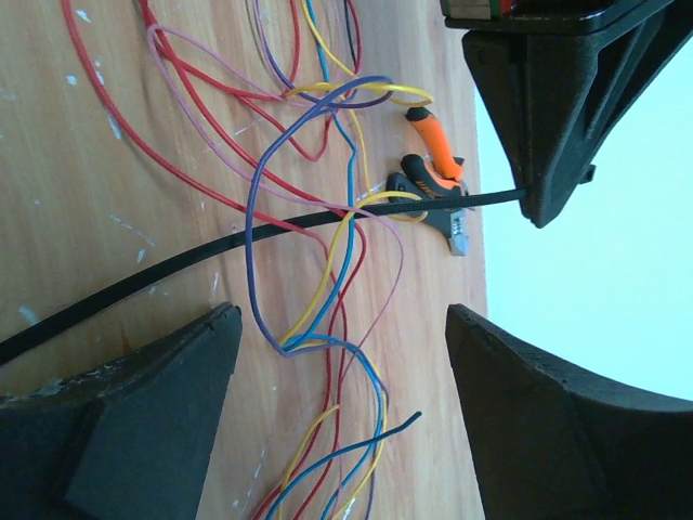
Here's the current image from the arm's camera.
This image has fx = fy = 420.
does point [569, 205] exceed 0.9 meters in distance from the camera No
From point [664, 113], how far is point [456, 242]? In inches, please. I'd say 11.3 inches.
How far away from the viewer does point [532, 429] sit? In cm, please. Roughly 8.2 centimeters.
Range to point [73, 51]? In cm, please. Somewhere near 10.7 centimeters.
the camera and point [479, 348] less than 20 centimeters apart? Yes
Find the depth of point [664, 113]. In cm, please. Point [664, 113] sits about 45.4 centimeters away.
